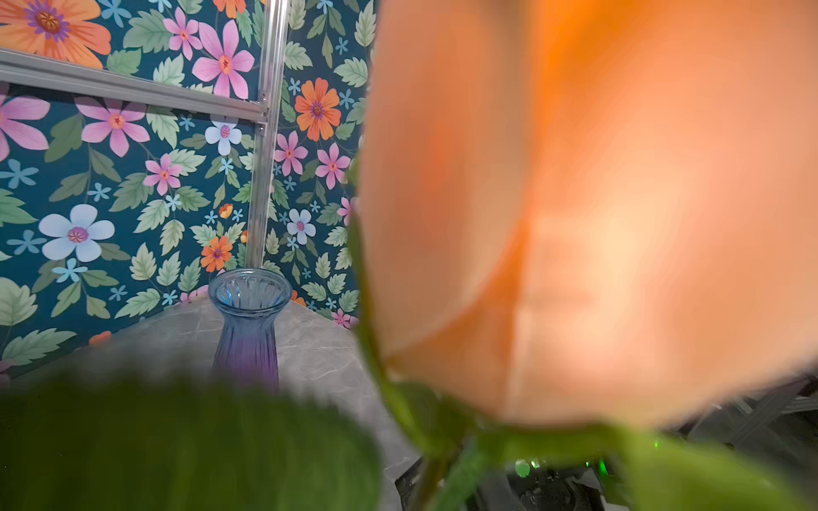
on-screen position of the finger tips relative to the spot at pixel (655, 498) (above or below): above
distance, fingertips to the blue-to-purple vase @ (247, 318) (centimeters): 31.4
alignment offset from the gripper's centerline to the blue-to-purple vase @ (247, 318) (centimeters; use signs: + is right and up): (-18.1, -13.3)
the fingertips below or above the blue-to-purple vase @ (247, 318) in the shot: below
